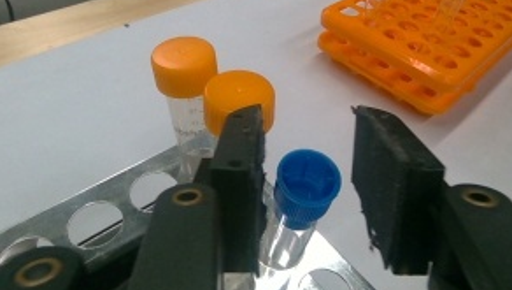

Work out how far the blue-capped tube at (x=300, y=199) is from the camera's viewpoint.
The depth is 7.9 centimetres.
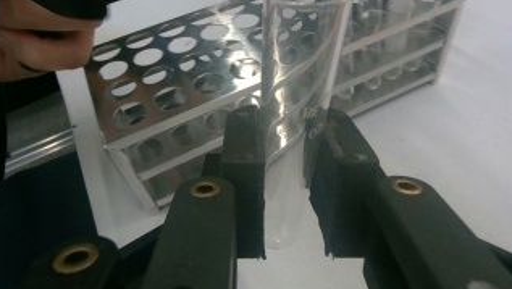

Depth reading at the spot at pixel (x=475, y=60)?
Approximately 29.3 centimetres.
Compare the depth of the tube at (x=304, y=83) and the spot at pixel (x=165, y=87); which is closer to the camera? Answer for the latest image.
The nearer one is the tube at (x=304, y=83).
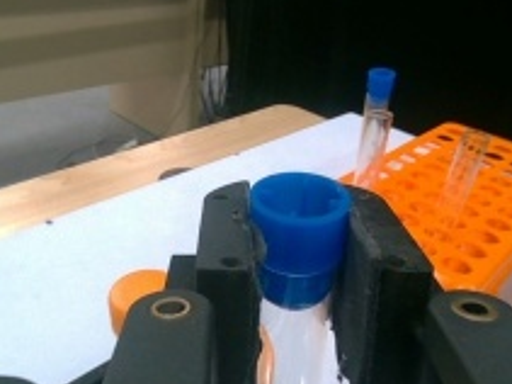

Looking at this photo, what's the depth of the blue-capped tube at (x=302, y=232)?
9.3 centimetres, roughly.
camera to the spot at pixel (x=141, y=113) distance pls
I'd estimate 206.2 centimetres.
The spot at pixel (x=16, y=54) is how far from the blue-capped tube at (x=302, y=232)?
About 158.2 centimetres apart.
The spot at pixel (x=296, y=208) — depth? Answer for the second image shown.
Estimated at 10.0 centimetres.
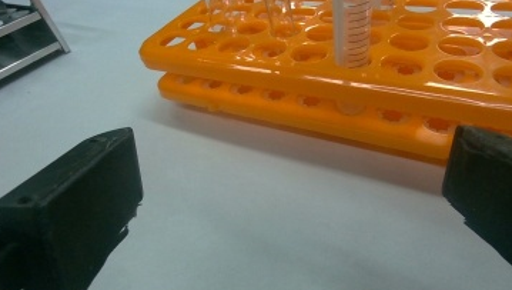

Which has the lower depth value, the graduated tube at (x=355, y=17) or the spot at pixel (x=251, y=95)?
It looks like the graduated tube at (x=355, y=17) is nearer.
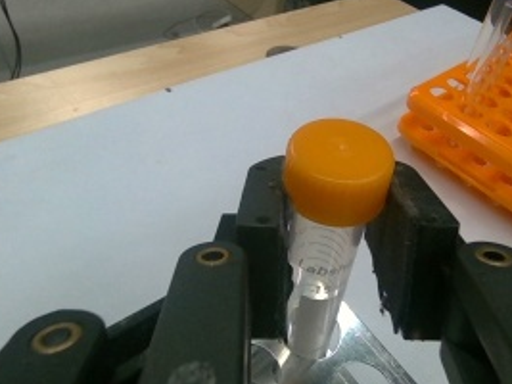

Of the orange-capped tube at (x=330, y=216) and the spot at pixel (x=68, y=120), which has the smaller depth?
That would be the orange-capped tube at (x=330, y=216).
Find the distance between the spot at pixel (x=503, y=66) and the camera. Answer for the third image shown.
Maybe 108.9 centimetres.
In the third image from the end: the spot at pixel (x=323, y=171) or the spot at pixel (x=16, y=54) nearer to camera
The spot at pixel (x=323, y=171) is in front.
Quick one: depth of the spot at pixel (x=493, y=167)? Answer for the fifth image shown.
Close to 26.7 centimetres.
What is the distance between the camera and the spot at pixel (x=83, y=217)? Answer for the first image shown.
14.1 centimetres, roughly.
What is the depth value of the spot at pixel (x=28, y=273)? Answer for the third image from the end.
About 33.2 centimetres.
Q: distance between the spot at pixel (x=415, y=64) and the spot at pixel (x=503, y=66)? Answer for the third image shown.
Best guess: 20.2 centimetres.
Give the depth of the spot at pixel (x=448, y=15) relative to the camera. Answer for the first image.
The spot at pixel (x=448, y=15) sits about 27.3 centimetres away.
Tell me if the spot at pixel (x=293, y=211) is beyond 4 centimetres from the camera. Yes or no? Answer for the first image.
yes
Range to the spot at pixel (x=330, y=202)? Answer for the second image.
Depth: 8.1 centimetres.
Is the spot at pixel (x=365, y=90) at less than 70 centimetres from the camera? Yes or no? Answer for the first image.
yes
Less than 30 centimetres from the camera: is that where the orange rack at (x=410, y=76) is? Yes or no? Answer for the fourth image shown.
yes
